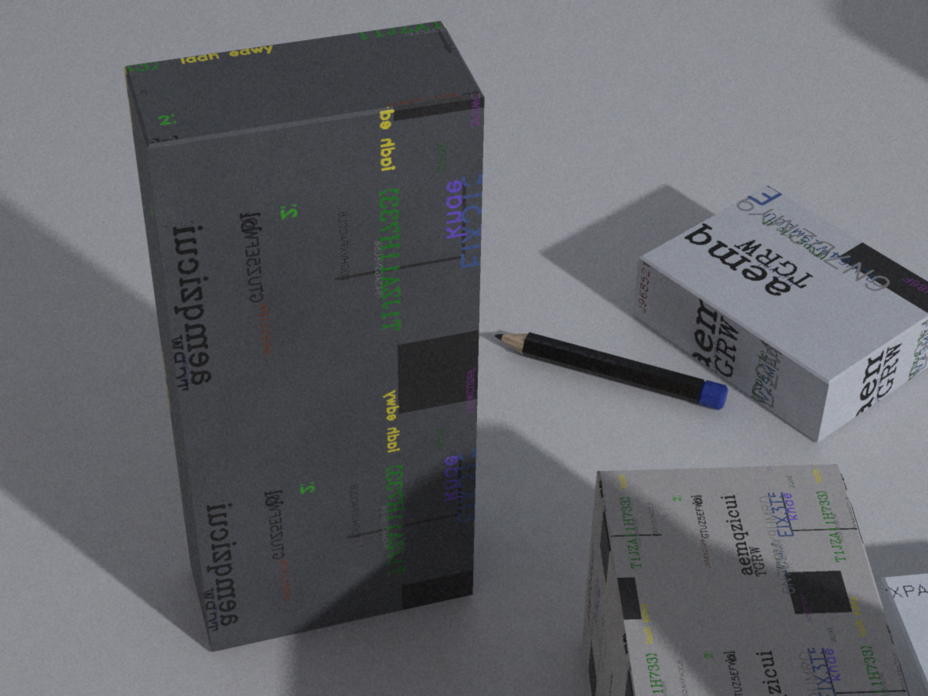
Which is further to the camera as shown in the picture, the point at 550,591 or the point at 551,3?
the point at 551,3

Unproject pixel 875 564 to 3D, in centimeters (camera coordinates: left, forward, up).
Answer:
(-13.1, 56.0, -6.9)

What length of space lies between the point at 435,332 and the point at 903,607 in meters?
0.162

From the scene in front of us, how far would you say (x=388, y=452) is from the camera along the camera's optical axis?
496 mm

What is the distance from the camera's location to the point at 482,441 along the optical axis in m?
0.600

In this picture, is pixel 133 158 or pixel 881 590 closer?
pixel 881 590

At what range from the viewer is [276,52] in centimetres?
44.0

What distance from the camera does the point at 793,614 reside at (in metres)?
0.449

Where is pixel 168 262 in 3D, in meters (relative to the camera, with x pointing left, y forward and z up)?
(0.073, 0.432, 0.021)

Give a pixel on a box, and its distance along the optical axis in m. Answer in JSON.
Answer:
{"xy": [318, 320], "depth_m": 0.458}

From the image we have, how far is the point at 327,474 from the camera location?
19.49 inches

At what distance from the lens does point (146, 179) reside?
0.430 m

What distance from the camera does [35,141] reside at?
0.733 meters

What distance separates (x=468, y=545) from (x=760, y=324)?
142 millimetres

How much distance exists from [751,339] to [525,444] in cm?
8.6

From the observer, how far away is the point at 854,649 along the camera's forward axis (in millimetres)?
440

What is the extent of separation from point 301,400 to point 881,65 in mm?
413
